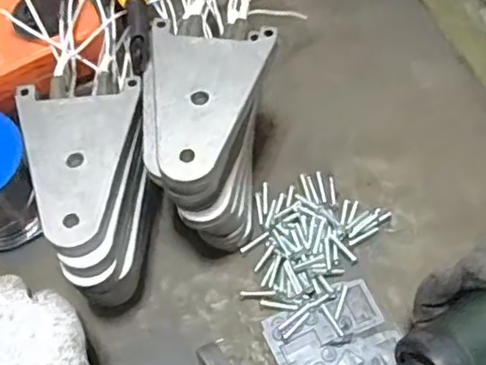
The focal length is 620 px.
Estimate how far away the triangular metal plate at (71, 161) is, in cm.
32.6
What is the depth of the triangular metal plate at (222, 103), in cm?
32.3
